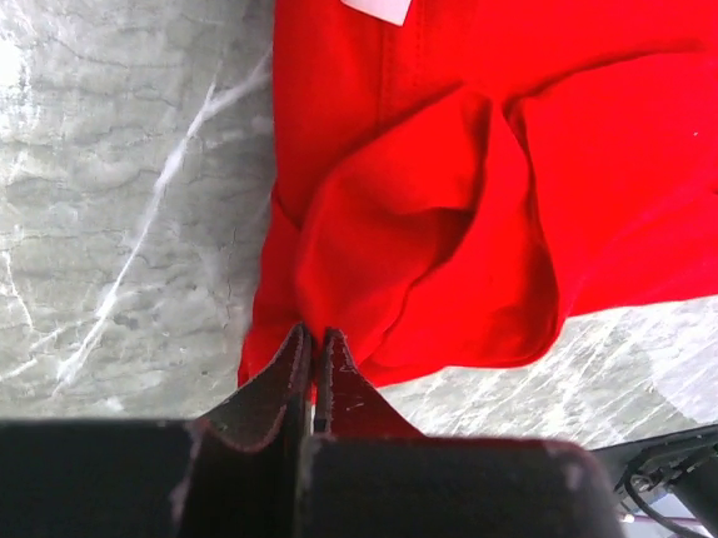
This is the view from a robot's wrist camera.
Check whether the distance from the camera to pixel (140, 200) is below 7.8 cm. no
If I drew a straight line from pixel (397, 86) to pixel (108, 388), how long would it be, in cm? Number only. 14.2
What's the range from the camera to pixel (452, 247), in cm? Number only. 16.6
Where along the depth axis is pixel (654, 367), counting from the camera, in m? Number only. 0.340
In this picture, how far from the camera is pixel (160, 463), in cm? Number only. 3.2
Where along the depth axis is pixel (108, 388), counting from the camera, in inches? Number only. 6.8
